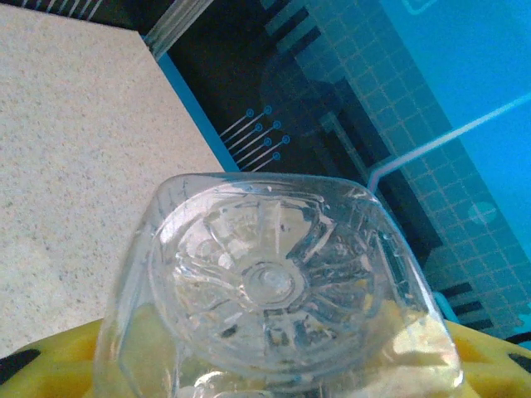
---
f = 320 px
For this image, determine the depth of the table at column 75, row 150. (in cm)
43.6
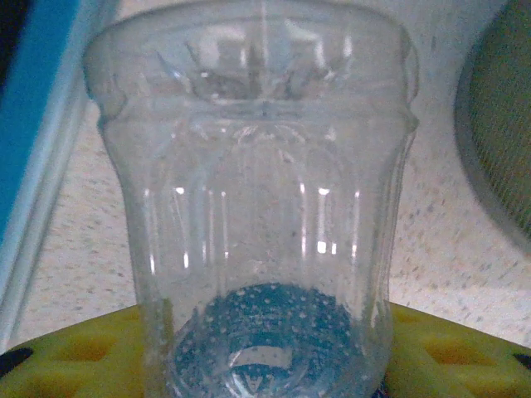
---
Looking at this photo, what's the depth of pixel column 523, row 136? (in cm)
15.0
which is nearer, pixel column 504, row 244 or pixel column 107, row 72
pixel column 504, row 244
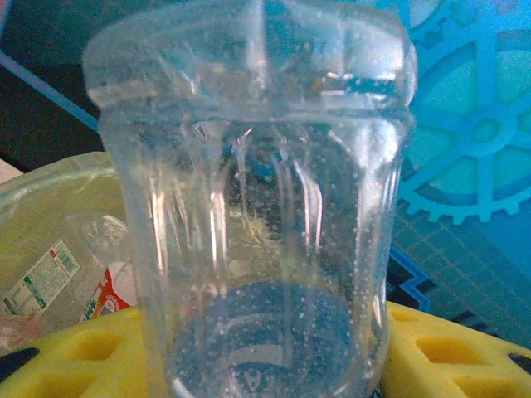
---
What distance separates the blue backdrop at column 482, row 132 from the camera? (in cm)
40.1
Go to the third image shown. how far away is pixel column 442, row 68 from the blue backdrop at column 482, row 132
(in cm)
10.2
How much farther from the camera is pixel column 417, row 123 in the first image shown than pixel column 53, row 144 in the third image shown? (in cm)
10.8
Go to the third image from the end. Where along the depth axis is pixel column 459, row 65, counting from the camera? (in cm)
52.4
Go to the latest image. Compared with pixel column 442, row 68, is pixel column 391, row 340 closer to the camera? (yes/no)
Yes
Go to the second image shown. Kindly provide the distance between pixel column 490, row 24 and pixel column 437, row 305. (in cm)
18.3
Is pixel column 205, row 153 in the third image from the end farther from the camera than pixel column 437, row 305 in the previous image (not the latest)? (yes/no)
Yes
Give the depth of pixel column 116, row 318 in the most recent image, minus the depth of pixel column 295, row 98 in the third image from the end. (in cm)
-57.6
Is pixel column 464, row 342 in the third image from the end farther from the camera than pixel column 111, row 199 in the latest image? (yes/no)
No
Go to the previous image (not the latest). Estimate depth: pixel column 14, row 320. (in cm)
20.9
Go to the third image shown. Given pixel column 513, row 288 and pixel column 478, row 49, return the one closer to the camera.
pixel column 478, row 49
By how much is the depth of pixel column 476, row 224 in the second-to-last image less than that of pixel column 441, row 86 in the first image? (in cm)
35.0
